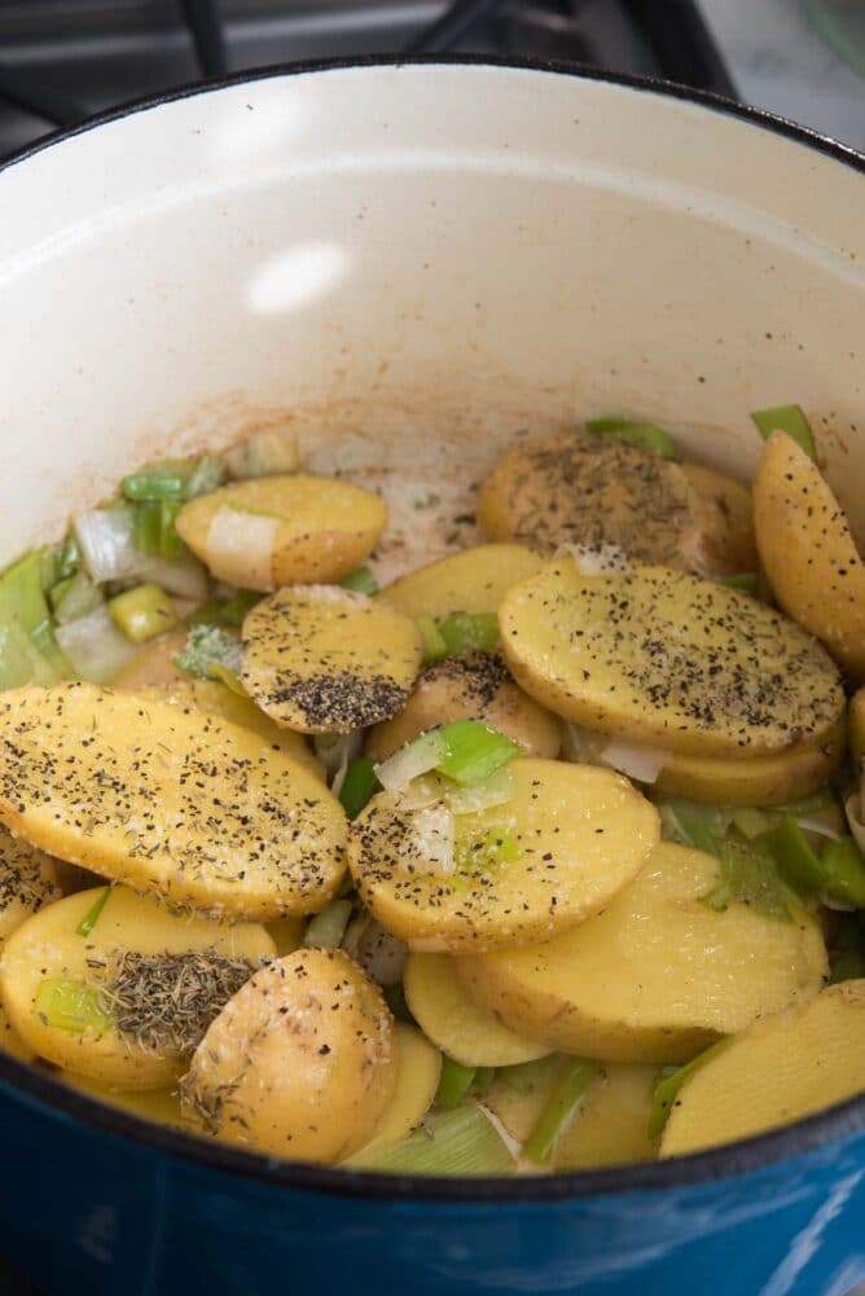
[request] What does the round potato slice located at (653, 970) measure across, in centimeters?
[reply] 4.3 centimeters
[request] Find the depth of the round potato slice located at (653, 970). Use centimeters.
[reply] 46.1 centimeters
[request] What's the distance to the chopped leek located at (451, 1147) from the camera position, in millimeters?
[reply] 458 millimeters
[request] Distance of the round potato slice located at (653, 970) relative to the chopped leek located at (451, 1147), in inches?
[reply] 2.2 inches
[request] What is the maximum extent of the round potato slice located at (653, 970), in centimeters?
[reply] 7.3 centimeters
